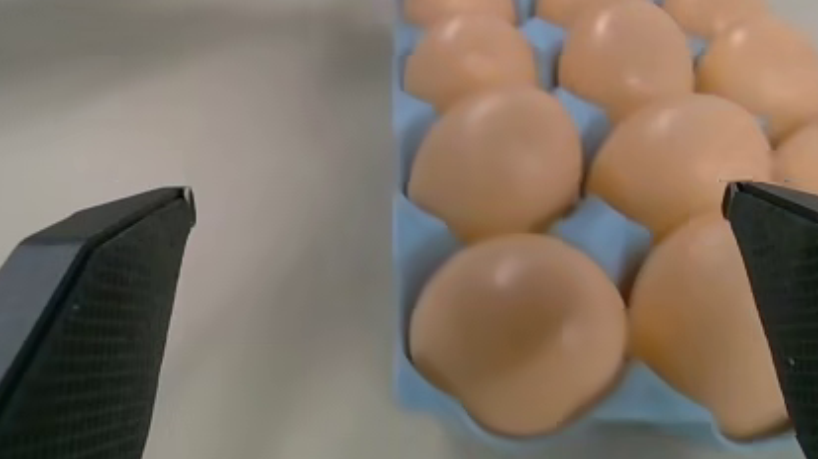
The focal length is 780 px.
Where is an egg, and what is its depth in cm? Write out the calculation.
Location: (517, 327)
Edge pixels: (446, 263), (600, 397)
Size in the image = sqrt((600 - 446)**2 + (397 - 263)**2) = 204 px
True size ~ 3.9 cm
Depth = focal length * true size / size in the image = 780 * 3.9 / 204 = 14.9 cm
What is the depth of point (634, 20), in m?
0.228
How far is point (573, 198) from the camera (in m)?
0.191
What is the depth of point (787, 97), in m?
0.232
